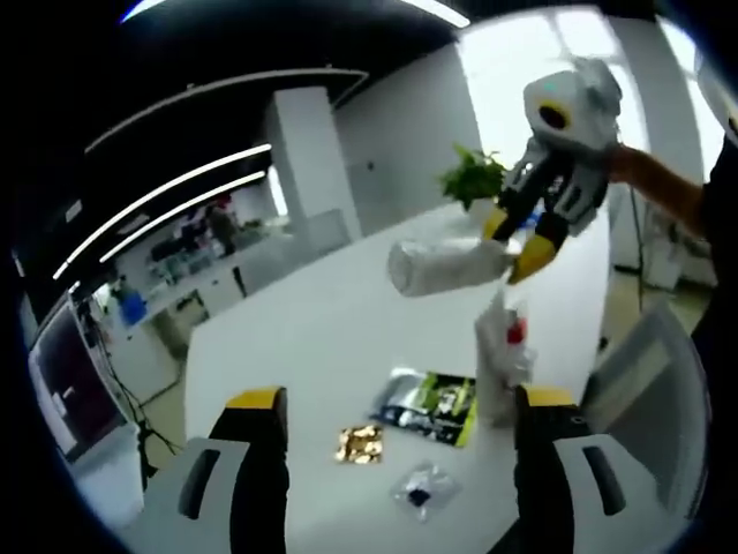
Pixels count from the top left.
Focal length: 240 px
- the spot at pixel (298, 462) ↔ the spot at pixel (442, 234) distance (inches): 39.0
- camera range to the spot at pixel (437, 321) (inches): 20.1
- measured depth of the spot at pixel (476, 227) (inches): 41.4
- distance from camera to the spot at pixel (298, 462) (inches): 10.6
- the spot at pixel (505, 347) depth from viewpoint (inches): 9.0
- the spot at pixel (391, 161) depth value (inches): 112.6
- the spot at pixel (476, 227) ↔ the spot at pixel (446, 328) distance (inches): 28.3
